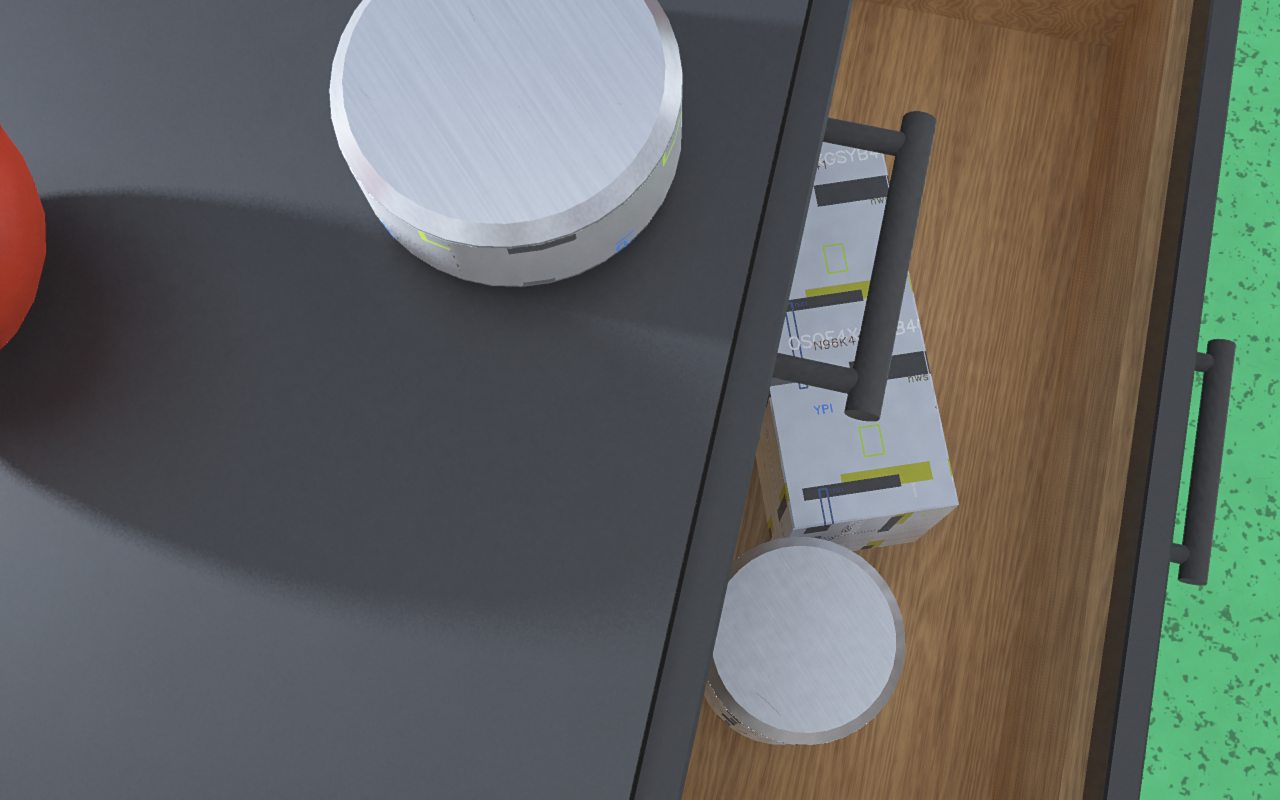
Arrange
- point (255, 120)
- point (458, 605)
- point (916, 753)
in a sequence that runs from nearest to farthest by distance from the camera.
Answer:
point (458, 605) → point (255, 120) → point (916, 753)

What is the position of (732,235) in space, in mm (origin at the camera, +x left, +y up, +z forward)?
(-24, 42, 330)

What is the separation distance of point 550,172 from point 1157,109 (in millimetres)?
330

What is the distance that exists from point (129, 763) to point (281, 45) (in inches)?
7.42

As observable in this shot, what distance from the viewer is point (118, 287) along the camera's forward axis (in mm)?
330

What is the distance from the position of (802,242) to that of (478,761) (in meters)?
0.282

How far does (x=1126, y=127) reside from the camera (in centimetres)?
56.7

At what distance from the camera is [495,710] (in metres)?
0.301

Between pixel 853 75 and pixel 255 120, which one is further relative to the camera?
pixel 853 75

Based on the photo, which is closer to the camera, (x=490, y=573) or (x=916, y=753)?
(x=490, y=573)

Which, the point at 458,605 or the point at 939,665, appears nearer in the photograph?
the point at 458,605

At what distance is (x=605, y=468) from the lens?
1.033 feet

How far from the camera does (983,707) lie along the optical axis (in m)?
0.557

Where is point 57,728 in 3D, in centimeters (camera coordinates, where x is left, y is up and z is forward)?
(13.7, -7.7, 30.2)

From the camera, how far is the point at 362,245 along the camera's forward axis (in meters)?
0.332

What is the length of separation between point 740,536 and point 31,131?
342 millimetres

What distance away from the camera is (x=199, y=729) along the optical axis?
0.988 feet

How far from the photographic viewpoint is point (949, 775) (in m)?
0.550

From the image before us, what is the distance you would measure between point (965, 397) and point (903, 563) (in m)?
0.083

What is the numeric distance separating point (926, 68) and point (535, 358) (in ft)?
1.274

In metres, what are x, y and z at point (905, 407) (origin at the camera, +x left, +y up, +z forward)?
(-0.103, -0.003, 0.496)

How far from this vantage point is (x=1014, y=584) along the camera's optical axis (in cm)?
57.0

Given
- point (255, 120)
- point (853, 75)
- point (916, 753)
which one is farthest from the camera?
point (853, 75)
